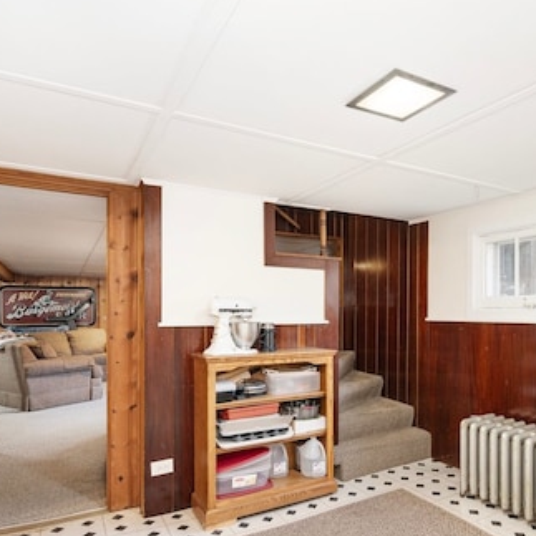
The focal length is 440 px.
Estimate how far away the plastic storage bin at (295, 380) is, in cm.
308.2
